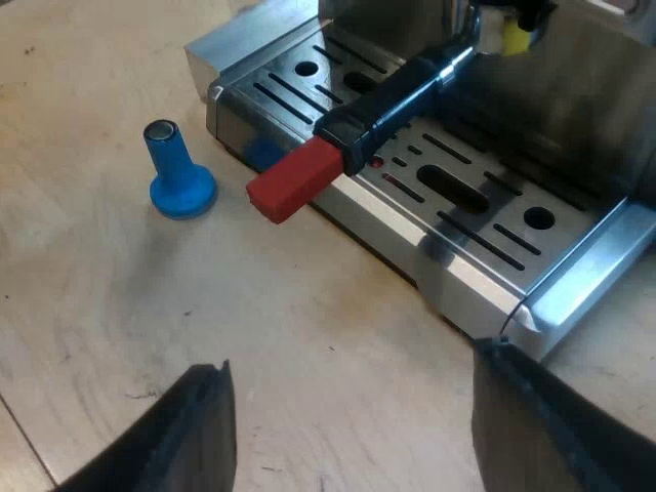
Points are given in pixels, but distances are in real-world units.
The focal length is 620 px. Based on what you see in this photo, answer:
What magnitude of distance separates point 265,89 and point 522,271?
24.2cm

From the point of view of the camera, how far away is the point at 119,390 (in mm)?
404

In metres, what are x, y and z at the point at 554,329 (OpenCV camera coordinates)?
(0.124, 0.042, 0.360)

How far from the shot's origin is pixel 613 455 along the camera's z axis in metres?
0.077

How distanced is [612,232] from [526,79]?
0.115 metres

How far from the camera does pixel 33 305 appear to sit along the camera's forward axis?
44.6 cm

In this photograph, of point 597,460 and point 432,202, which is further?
point 432,202

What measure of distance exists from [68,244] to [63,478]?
0.180m

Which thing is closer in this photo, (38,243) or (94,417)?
(94,417)

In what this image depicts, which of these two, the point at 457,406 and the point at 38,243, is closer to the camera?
the point at 457,406

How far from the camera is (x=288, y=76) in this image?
0.494m

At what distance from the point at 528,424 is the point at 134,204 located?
44.9cm

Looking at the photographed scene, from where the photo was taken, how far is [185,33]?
63.3 cm

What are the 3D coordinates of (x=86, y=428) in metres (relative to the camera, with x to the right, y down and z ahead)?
(-0.154, 0.106, 0.389)

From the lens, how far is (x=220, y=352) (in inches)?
16.40

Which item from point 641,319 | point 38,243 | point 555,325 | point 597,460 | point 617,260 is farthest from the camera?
point 38,243

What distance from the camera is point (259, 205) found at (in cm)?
29.4

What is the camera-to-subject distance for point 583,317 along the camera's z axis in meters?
0.419

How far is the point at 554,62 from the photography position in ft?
1.292

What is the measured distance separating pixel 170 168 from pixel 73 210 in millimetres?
99

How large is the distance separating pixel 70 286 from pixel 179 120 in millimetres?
183

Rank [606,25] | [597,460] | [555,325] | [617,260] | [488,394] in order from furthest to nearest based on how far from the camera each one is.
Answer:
[617,260]
[555,325]
[606,25]
[488,394]
[597,460]

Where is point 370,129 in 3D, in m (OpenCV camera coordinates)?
(0.016, -0.062, 0.305)
